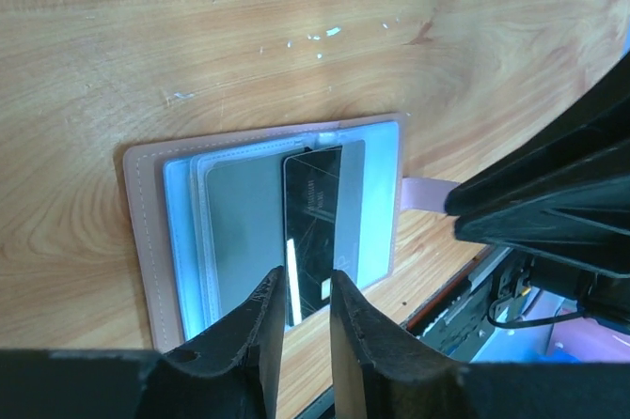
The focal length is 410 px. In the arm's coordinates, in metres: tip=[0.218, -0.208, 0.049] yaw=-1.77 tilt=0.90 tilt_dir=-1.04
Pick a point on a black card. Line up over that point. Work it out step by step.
Black card: pixel (313, 166)
Going straight down, the gripper lands at: (255, 251)
Gap right in the picture ~ 0.031 m
Gap up in the picture ~ 0.033 m
Picture right, in the arm's axes = (cos(yaw), sin(yaw)) = (cos(-1.77), sin(-1.77)) = (-0.198, -0.980)
Picture up, in the arm's axes = (-sin(yaw), cos(yaw)) = (0.980, -0.198)
Move = gap right * picture right + gap up * picture up = 0.031 * (-0.198, -0.980) + 0.033 * (0.980, -0.198) = (0.026, -0.037) m
Goal = tip + move = (0.218, -0.208) + (0.026, -0.037) = (0.244, -0.245) m
Length of the move = sqrt(0.026**2 + (-0.037)**2) = 0.045 m
Already lined up (within 0.02 m)? 0.045 >= 0.02, so no
